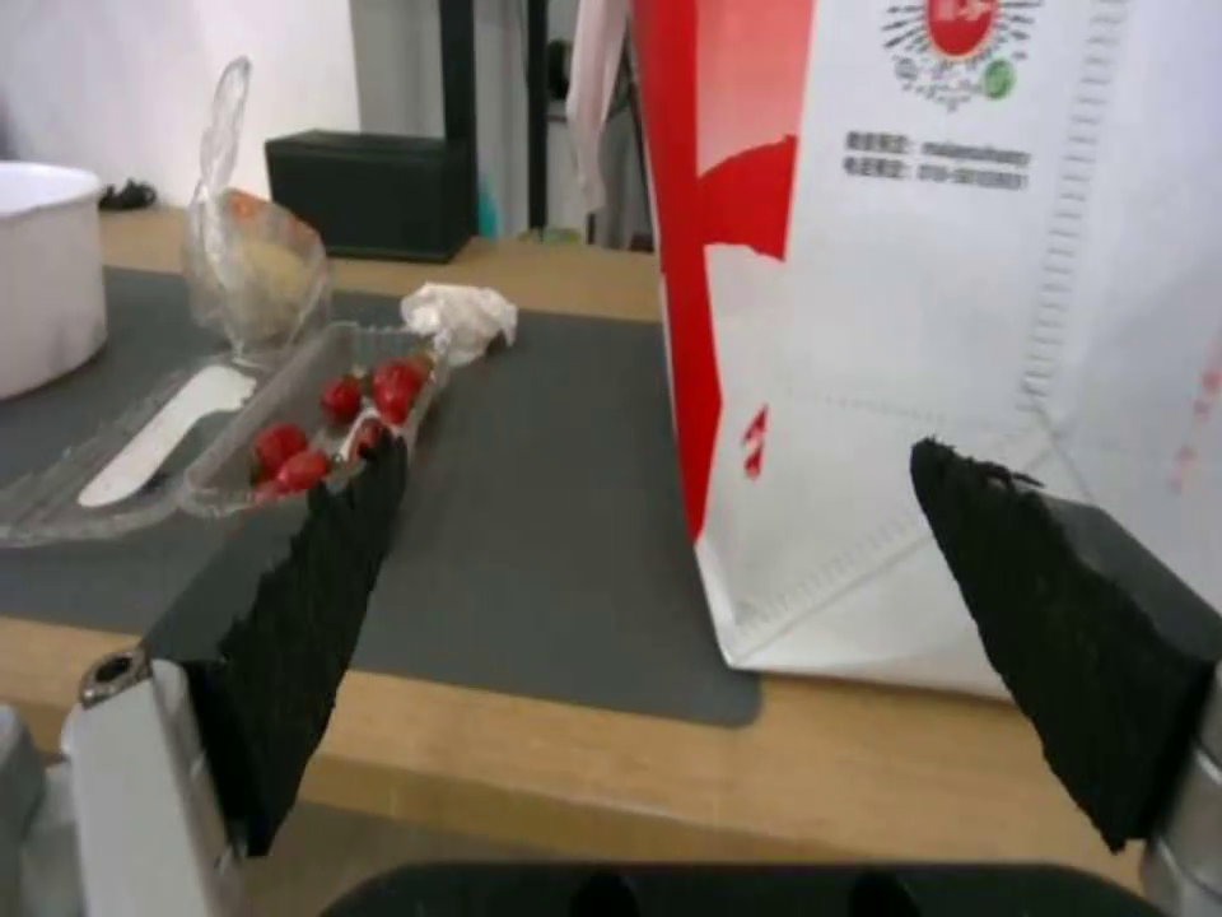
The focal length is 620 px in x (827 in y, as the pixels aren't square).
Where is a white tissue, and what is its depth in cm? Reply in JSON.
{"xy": [472, 313], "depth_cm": 50.2}
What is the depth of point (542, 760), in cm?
23.4
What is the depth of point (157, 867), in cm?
5.8
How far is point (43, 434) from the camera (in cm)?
37.4
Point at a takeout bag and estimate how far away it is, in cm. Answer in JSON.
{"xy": [940, 212], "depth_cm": 20.8}
